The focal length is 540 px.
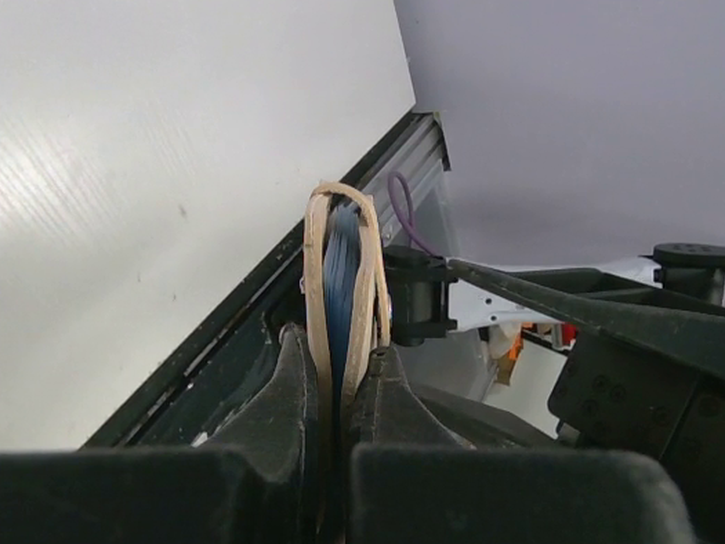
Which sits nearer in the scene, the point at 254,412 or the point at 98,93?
the point at 254,412

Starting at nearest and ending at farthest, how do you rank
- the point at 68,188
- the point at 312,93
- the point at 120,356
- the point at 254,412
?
the point at 254,412
the point at 68,188
the point at 120,356
the point at 312,93

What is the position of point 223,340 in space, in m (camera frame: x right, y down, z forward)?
(-0.124, 0.061, 0.483)

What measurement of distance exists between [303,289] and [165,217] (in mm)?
175

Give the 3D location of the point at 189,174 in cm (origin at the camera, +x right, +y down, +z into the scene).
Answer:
(-13.5, -7.6, 42.9)

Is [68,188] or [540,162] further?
[540,162]

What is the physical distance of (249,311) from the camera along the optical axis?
19.92 inches

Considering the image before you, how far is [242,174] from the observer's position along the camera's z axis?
475 millimetres

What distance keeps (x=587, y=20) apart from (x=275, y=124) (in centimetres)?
35.9

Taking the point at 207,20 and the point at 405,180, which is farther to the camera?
the point at 405,180

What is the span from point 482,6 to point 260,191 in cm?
35.2

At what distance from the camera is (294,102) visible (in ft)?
1.708

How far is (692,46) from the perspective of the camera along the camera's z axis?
542 millimetres

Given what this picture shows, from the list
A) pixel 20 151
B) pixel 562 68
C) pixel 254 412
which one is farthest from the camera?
pixel 562 68

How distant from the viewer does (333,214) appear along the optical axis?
0.131 m

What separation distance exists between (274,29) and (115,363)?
314mm

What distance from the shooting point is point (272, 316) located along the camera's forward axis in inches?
20.82

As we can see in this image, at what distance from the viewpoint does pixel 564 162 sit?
27.34 inches

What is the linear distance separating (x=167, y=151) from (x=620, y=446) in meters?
0.359

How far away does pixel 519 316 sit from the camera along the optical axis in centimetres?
49.6

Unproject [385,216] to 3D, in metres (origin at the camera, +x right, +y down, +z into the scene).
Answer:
(0.030, -0.070, 0.685)

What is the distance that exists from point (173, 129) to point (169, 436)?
0.245 metres

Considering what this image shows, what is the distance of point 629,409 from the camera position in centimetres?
18.9
